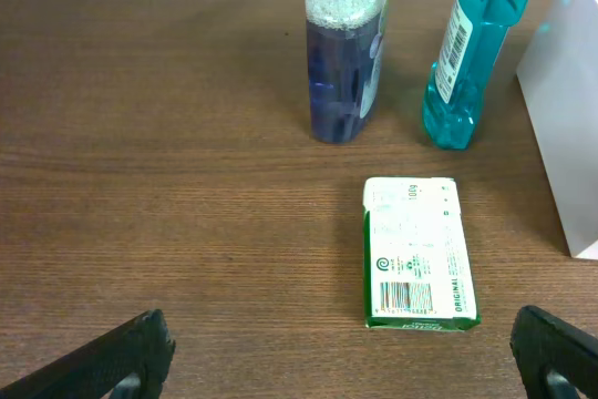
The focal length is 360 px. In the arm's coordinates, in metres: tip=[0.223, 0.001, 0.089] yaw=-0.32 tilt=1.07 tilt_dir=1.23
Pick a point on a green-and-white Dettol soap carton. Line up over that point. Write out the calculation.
Green-and-white Dettol soap carton: at (419, 289)
Going straight down, the gripper lands at: (339, 386)
Offset right in the picture ~ 0.039 m
Offset up in the picture ~ 0.041 m
Picture right, in the arm's axes = (cos(yaw), sin(yaw)) = (cos(-0.32), sin(-0.32)) = (0.949, -0.315)
Picture up, in the arm's axes = (-sin(yaw), cos(yaw)) = (0.315, 0.949)
Move = offset right * picture right + offset up * picture up = 0.039 * (0.949, -0.315) + 0.041 * (0.315, 0.949) = (0.050, 0.027) m
Target = tip + move = (0.223, 0.001) + (0.050, 0.027) = (0.273, 0.028) m
Length of the move = sqrt(0.050**2 + 0.027**2) = 0.057 m
Lined up to begin with (within 0.02 m)? 0.057 >= 0.02, so no
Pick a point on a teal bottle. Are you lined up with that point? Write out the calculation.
Teal bottle: at (483, 18)
Going straight down, the gripper lands at: (339, 386)
Offset right in the picture ~ 0.075 m
Offset up in the picture ~ 0.167 m
Picture right, in the arm's axes = (cos(yaw), sin(yaw)) = (cos(-0.32), sin(-0.32)) = (0.949, -0.315)
Picture up, in the arm's axes = (-sin(yaw), cos(yaw)) = (0.315, 0.949)
Move = offset right * picture right + offset up * picture up = 0.075 * (0.949, -0.315) + 0.167 * (0.315, 0.949) = (0.124, 0.135) m
Target = tip + move = (0.223, 0.001) + (0.124, 0.135) = (0.347, 0.136) m
Length of the move = sqrt(0.124**2 + 0.135**2) = 0.183 m
Lined up (within 0.02 m)? 0.183 >= 0.02, so no
